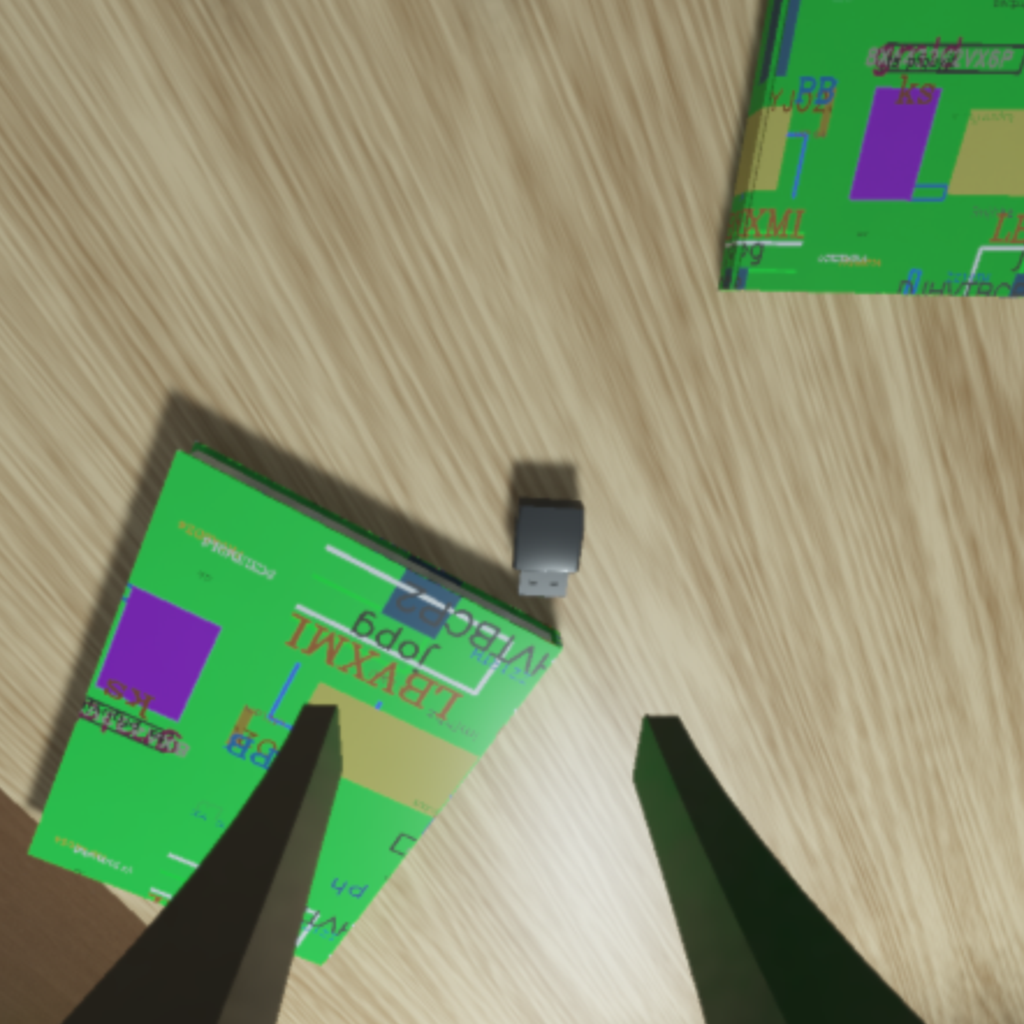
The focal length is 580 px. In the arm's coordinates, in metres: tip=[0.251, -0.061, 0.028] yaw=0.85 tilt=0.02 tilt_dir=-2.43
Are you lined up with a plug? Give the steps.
Plug: pixel (547, 545)
Going straight down, the gripper lands at: (489, 532)
Gap right in the picture ≈ 0.017 m
Gap up in the picture ≈ 0.000 m
Picture right, in the arm's axes = (cos(yaw), sin(yaw)) = (cos(0.85), sin(0.85)) = (0.660, 0.751)
Picture up, in the arm's axes = (-sin(yaw), cos(yaw)) = (-0.751, 0.660)
Move = gap right × picture right + gap up × picture up = 0.017 × (0.660, 0.751) + 0.000 × (-0.751, 0.660) = (0.011, 0.013) m
Goal = tip + move = (0.251, -0.061) + (0.011, 0.013) = (0.262, -0.048) m
Length of the move = √(0.011² + 0.013²) = 0.017 m
Lined up (within 0.02 m)? 0.017 < 0.02, so yes
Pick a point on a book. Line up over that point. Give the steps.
Book: pixel (239, 668)
Going straight down, the gripper lands at: (489, 532)
Gap right in the picture ≈ -0.076 m
Gap up in the picture ≈ -0.044 m
Picture right, in the arm's axes = (cos(yaw), sin(yaw)) = (cos(0.85), sin(0.85)) = (0.660, 0.751)
Picture up, in the arm's axes = (-sin(yaw), cos(yaw)) = (-0.751, 0.660)
Move = gap right × picture right + gap up × picture up = -0.076 × (0.660, 0.751) + (-0.044) × (-0.751, 0.660) = (-0.017, -0.086) m
Goal = tip + move = (0.251, -0.061) + (-0.017, -0.086) = (0.234, -0.147) m
Length of the move = √((-0.017)² + (-0.086)²) = 0.088 m
Lined up to begin with (within 0.02 m)? 0.088 ≥ 0.02, so no
